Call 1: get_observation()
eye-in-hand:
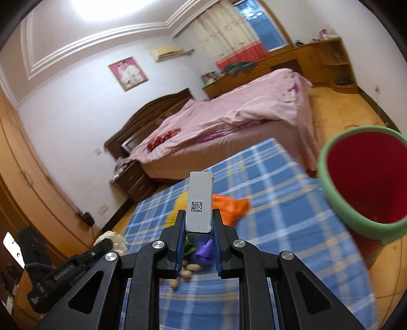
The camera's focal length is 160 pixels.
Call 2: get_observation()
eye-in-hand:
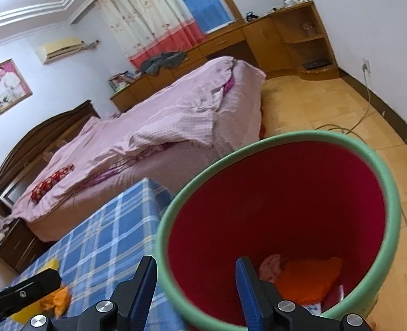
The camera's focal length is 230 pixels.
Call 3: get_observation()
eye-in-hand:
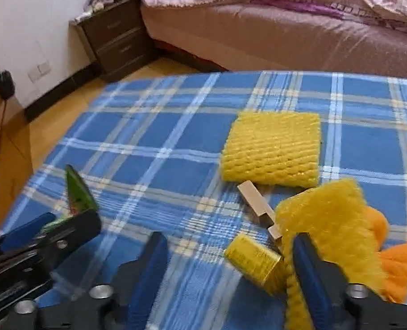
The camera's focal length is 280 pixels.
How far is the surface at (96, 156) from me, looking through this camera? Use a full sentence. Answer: The scene depth at the surface at (96, 156) is 1.0 ft.
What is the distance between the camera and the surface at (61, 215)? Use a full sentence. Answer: The distance from the camera to the surface at (61, 215) is 0.8 ft.
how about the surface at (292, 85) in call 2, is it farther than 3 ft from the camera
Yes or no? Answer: yes
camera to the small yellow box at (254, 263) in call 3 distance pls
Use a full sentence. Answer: The small yellow box at (254, 263) in call 3 appears at a camera distance of 0.4 ft.
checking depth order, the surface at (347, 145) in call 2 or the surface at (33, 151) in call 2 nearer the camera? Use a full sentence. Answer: Weighing the surface at (347, 145) in call 2 against the surface at (33, 151) in call 2 for camera distance, the nearer is the surface at (347, 145) in call 2.
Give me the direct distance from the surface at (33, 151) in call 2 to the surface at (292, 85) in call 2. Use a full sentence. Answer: The surface at (33, 151) in call 2 and the surface at (292, 85) in call 2 are 9.5 ft apart.
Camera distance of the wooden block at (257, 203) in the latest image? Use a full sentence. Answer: The distance from the camera to the wooden block at (257, 203) in the latest image comes out to 0.6 ft.
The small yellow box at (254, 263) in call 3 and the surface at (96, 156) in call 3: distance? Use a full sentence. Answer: In the real scene, the small yellow box at (254, 263) in call 3 and the surface at (96, 156) in call 3 are separated by 0.8 ft, point to point.
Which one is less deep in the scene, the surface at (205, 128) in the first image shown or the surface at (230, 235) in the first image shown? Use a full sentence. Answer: Between the surface at (205, 128) in the first image shown and the surface at (230, 235) in the first image shown, the one closer to the camera is the surface at (230, 235) in the first image shown.
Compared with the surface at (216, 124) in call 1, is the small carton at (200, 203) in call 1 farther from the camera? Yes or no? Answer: no
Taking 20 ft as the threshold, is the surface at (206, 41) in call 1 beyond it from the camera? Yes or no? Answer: no
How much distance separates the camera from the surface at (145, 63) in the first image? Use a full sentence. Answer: From the lens, the surface at (145, 63) in the first image is about 7.8 ft away.
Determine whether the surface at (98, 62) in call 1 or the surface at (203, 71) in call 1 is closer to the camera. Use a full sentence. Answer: Comparing the surface at (98, 62) in call 1 and the surface at (203, 71) in call 1, the smaller distance from the camera belongs to the surface at (98, 62) in call 1.
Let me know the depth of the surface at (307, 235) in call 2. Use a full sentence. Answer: Seen from the camera, the surface at (307, 235) in call 2 lies at a depth of 1.1 ft.
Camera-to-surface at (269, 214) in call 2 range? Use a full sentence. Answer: The scene depth at the surface at (269, 214) in call 2 is 1.1 ft.
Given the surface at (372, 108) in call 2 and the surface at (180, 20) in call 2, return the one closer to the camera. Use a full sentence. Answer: When the surface at (372, 108) in call 2 and the surface at (180, 20) in call 2 are compared by distance to the camera, the closer is the surface at (372, 108) in call 2.
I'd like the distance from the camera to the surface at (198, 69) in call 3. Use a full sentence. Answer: Along the camera's viewing axis, the surface at (198, 69) in call 3 is 4.9 ft out.
